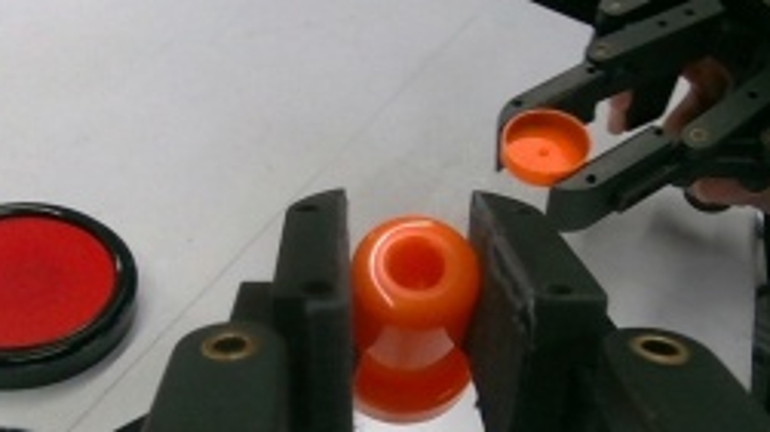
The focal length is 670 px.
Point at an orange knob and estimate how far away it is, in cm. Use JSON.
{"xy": [412, 258], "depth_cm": 10.1}
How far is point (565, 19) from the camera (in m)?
0.467
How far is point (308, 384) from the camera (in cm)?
8.2
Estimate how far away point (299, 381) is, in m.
0.082
